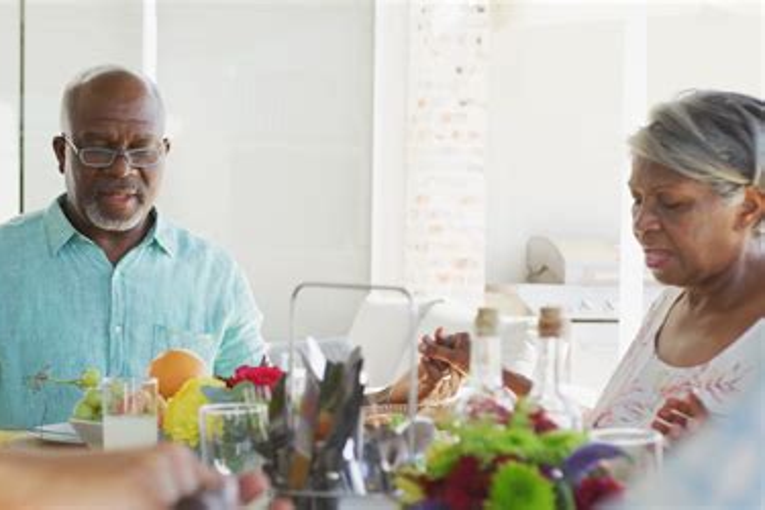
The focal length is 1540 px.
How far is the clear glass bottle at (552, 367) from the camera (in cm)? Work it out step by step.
Opposite edges: (543, 306), (563, 427)
Real size ≈ 12.8 cm
Size in pixels = sqrt((563 - 543)^2 + (427 - 306)^2) = 123 px
Distance = focal length * real size / size in pixels = 1540 * 12.8 / 123 = 160.3 cm
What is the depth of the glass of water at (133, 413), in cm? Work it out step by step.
Opposite edges: (129, 377), (129, 448)
Real size ≈ 9.8 cm
Size in pixels = 448 - 377 = 71 px
Distance = focal length * real size / size in pixels = 1540 * 9.8 / 71 = 212.6 cm
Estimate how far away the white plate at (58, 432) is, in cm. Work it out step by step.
Opposite edges: (34, 433), (77, 432)
Real size ≈ 6.8 cm
Size in pixels = sqrt((77 - 34)^2 + (433 - 432)^2) = 43 px
Distance = focal length * real size / size in pixels = 1540 * 6.8 / 43 = 243.5 cm
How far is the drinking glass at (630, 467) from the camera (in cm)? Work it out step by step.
Opposite edges: (589, 437), (664, 437)
Real size ≈ 7.0 cm
Size in pixels = 664 - 589 = 75 px
Distance = focal length * real size / size in pixels = 1540 * 7.0 / 75 = 143.7 cm
